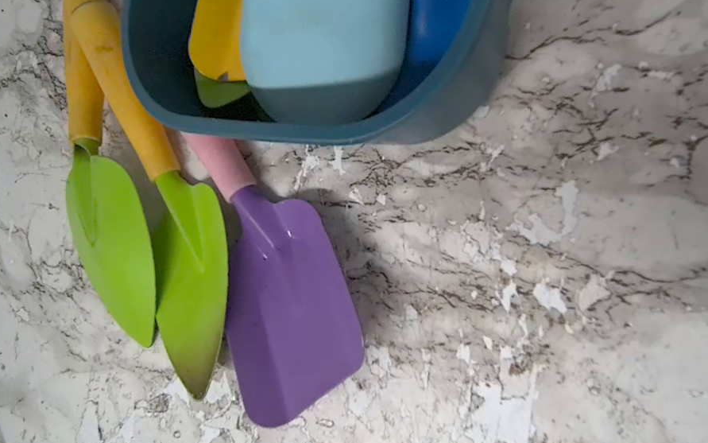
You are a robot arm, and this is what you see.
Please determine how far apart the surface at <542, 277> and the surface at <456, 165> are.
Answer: 54 millimeters
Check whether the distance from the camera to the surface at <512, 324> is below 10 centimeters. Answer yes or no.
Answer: No
